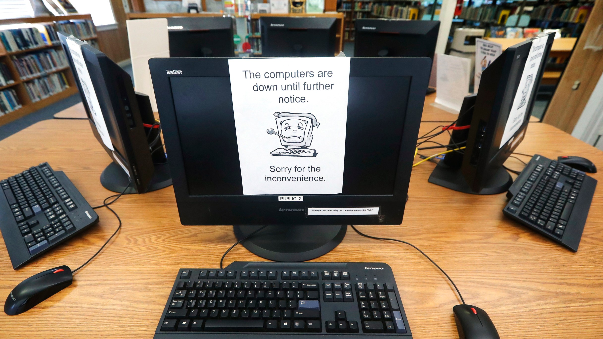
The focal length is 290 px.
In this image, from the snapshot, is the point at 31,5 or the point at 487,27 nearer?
the point at 31,5

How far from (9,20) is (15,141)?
10.4ft

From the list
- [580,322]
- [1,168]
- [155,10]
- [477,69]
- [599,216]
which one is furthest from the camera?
[155,10]

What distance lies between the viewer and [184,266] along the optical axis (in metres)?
0.66

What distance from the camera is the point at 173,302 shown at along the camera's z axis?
55 centimetres

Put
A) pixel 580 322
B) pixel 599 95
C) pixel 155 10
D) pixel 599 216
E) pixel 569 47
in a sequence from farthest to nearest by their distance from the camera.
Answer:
pixel 155 10, pixel 569 47, pixel 599 95, pixel 599 216, pixel 580 322

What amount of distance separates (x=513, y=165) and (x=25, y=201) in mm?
1575

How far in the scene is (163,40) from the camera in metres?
1.30

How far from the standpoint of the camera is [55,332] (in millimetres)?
530

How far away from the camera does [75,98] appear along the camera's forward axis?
13.7 ft

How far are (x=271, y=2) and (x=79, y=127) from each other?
10.4 ft

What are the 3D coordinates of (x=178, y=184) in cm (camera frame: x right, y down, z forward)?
(-28, 3, 65)

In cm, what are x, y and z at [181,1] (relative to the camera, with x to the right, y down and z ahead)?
(-194, -272, 464)

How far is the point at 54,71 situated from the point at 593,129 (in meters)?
5.92

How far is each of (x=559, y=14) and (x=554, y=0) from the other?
0.92 ft

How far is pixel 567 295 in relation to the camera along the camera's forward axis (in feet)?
2.01

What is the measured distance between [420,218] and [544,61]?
2.08 ft

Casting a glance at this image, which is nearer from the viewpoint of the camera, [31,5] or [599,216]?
[599,216]

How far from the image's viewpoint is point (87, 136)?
4.15 ft

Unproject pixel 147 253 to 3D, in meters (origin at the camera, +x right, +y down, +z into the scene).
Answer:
(-0.37, 0.20, 0.70)

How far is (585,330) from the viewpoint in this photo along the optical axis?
0.55 metres

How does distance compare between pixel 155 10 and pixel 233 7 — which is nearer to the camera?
pixel 233 7

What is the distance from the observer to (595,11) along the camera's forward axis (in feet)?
6.88
